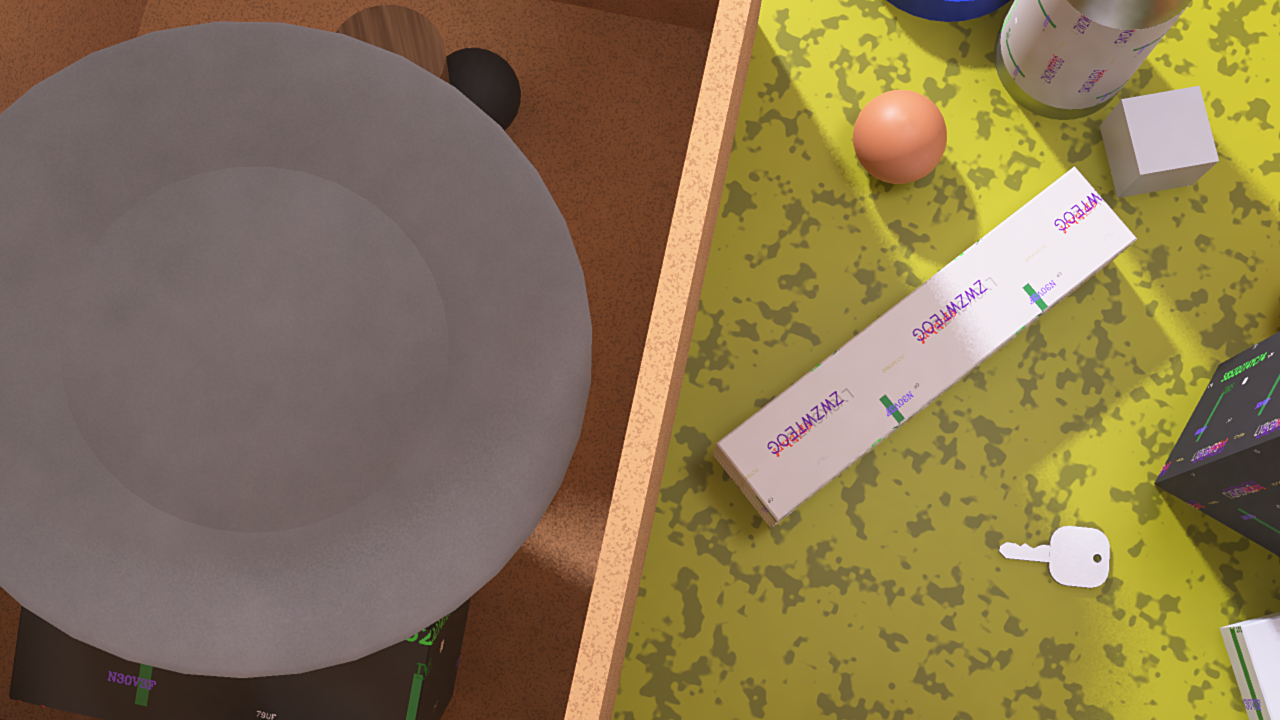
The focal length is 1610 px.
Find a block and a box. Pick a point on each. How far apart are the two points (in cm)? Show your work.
Block: pixel (1158, 141), depth ≈ 72.3 cm
Box: pixel (922, 347), depth ≈ 70.2 cm
Difference across the image ≈ 14.4 cm
Depth difference = 72.3 − 70.2 = 2.1 cm
Straight-line distance = √(difference across the image² + depth difference²) = √(14.4² + 2.1²) = 14.6 cm
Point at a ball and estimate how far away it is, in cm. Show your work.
Pixel: (900, 136)
Edge pixels: (853, 137), (946, 137)
Size in pixels = 946 − 853 = 93 px
Real size ≈ 4.2 cm
Depth = focal length × real size / size in pixels = 1610 × 4.2 / 93 = 72.7 cm
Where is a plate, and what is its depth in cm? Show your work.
Pixel: (273, 349)
Edge pixels: (296, 25), (296, 673)
Size in pixels = 673 − 25 = 648 px
Real size ≈ 22.2 cm
Depth = focal length × real size / size in pixels = 1610 × 22.2 / 648 = 55.2 cm
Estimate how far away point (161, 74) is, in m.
0.503
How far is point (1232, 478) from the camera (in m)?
0.658
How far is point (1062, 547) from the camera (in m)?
0.720
